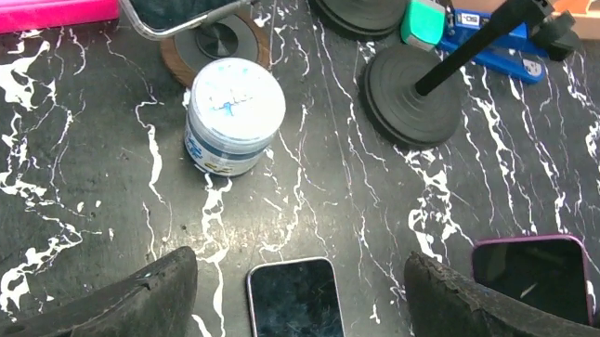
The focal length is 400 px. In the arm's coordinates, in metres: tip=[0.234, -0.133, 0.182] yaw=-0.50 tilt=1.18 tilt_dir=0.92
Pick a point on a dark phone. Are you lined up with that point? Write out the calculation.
Dark phone: at (292, 290)
Going straight down, the gripper lands at: (225, 290)
Error right in the image ≈ 0.051 m
Error up in the image ≈ 0.001 m
Image right, in the arm's axes = (cos(yaw), sin(yaw)) = (cos(-0.50), sin(-0.50)) = (0.878, -0.479)
Image up, in the arm's axes = (-sin(yaw), cos(yaw)) = (0.479, 0.878)
Move = error right × image right + error up × image up = 0.051 × (0.878, -0.479) + 0.001 × (0.479, 0.878) = (0.045, -0.024) m
Goal = tip + move = (0.234, -0.133) + (0.045, -0.024) = (0.279, -0.157) m
Length of the move = √(0.045² + (-0.024)²) = 0.051 m
Lined up (within 0.02 m)? 0.051 ≥ 0.02, so no
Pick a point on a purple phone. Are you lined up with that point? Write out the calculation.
Purple phone: at (528, 266)
Going straight down, the gripper lands at: (225, 290)
Error right in the image ≈ 0.243 m
Error up in the image ≈ 0.021 m
Image right, in the arm's axes = (cos(yaw), sin(yaw)) = (cos(-0.50), sin(-0.50)) = (0.878, -0.479)
Image up, in the arm's axes = (-sin(yaw), cos(yaw)) = (0.479, 0.878)
Move = error right × image right + error up × image up = 0.243 × (0.878, -0.479) + 0.021 × (0.479, 0.878) = (0.223, -0.098) m
Goal = tip + move = (0.234, -0.133) + (0.223, -0.098) = (0.457, -0.231) m
Length of the move = √(0.223² + (-0.098)²) = 0.244 m
Lined up (within 0.02 m)? 0.244 ≥ 0.02, so no
